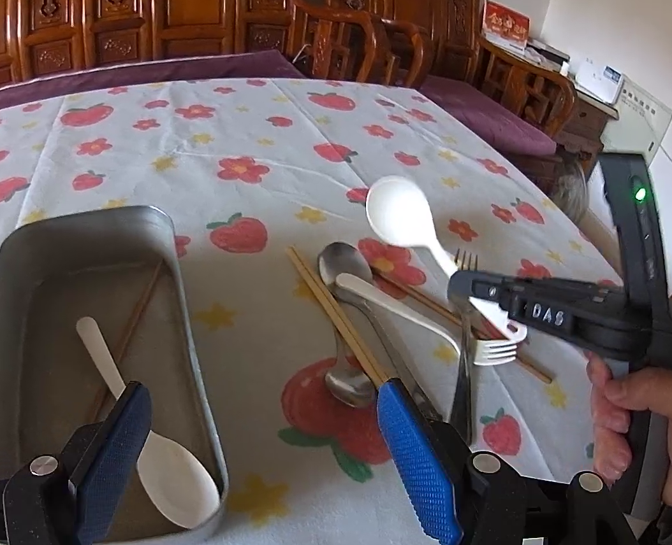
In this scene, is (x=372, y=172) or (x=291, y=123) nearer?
(x=372, y=172)

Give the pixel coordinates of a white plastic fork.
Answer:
(496, 349)

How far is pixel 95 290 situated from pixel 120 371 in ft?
0.240

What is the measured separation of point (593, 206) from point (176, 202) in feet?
6.338

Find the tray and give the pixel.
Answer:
[12, 298]

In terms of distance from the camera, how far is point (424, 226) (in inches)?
12.38

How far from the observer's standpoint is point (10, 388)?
164 mm

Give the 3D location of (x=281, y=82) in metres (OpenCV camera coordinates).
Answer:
(-0.085, -0.336, 0.629)

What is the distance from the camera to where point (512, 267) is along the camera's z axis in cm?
37.7

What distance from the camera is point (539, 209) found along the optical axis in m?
0.497

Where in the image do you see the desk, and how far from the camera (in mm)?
(203, 152), 404 mm

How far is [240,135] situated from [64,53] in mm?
957

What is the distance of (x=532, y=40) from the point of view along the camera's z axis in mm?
1468

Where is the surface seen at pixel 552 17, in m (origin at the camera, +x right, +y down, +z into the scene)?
(1.196, -1.301, 1.488)

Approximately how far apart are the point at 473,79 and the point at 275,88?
1.208 meters

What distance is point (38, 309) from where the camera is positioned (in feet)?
0.710

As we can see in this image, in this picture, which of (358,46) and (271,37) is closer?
(358,46)

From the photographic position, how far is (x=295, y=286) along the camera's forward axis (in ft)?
0.957

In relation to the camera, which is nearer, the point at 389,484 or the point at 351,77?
the point at 389,484

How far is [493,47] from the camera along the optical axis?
1319mm
